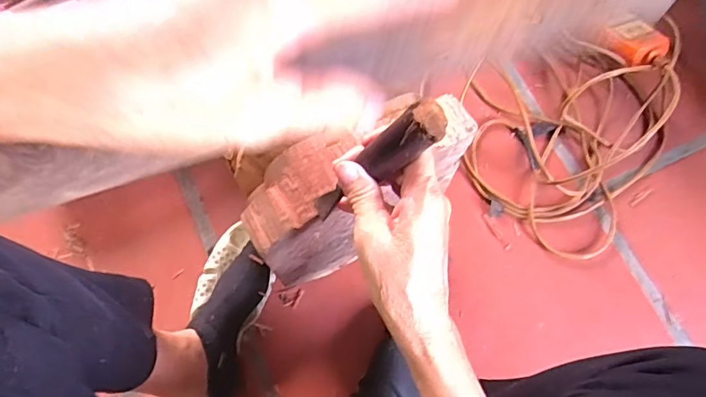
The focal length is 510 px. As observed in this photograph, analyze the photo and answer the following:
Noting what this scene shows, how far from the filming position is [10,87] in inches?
5.55

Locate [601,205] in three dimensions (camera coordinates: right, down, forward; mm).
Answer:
(345, 9, 700)

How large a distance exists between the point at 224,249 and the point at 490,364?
380mm

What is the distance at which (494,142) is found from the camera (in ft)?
2.425

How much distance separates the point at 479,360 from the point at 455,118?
14.61 inches

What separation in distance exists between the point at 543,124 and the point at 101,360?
63.0 centimetres

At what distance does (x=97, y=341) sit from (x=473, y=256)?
1.570 feet

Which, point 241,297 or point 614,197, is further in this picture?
point 614,197

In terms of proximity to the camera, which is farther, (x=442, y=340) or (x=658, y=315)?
(x=658, y=315)

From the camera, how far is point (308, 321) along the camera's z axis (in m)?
0.663

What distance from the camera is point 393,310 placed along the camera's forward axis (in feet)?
1.017

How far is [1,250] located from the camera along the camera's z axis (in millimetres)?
330

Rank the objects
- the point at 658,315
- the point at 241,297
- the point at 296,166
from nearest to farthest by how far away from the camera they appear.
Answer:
the point at 296,166 < the point at 241,297 < the point at 658,315

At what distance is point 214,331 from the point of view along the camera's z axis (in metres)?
0.574

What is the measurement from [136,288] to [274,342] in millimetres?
222

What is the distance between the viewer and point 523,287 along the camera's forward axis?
0.684 meters

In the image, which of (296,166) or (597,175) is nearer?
(296,166)

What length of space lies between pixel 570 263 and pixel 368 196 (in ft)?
1.536

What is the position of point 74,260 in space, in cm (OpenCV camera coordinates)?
(-37.7, 8.4, 68.3)

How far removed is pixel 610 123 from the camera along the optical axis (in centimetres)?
73.2

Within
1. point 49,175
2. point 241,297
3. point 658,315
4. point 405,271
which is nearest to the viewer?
point 49,175

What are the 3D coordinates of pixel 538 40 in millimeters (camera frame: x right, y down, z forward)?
(280, -238, 764)

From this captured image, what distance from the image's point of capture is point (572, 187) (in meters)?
0.718
